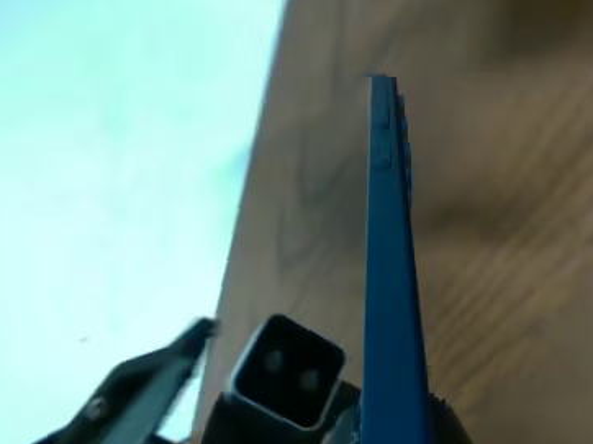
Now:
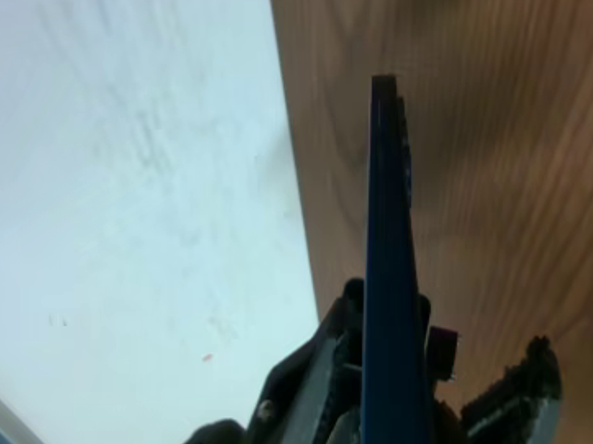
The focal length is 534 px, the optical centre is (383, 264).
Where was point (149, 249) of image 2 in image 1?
[70, 210]
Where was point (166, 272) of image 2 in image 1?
[77, 238]
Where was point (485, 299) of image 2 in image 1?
hidden
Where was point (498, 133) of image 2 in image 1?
[452, 222]
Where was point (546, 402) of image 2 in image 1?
moved
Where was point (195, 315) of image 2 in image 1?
[90, 290]
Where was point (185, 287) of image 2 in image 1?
[91, 259]
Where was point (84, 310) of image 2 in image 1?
out of view
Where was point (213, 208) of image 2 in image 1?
[152, 192]
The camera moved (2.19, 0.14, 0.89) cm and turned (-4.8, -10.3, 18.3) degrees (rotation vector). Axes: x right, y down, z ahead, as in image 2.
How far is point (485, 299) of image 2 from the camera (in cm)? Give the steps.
Match in image 1: hidden, so can't triangulate
Depth by eye ≈ 46.1 cm
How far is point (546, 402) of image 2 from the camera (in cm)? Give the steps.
Match in image 1: it moved, so can't triangulate
Depth by eye ≈ 13.2 cm
